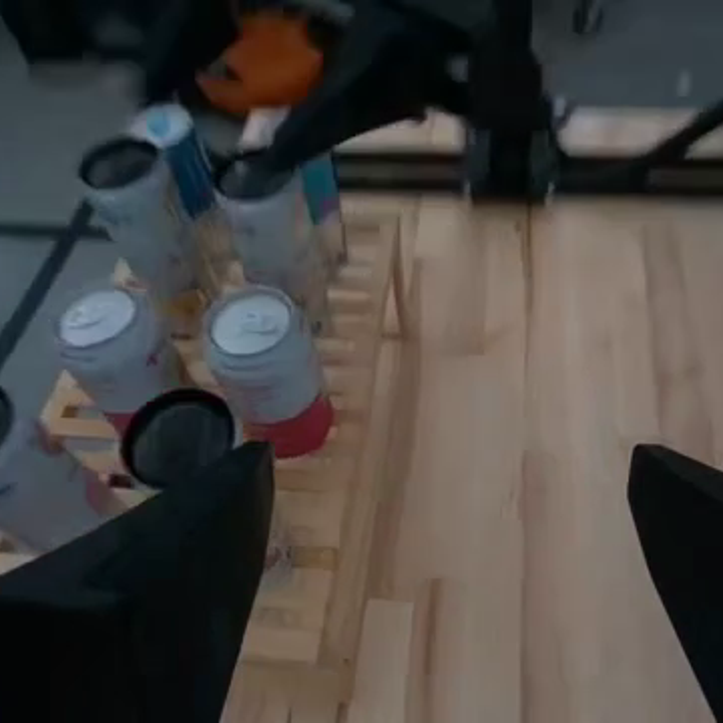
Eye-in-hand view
* **end effector tip to the silver can seen at 119,358 distance (mm):** 344
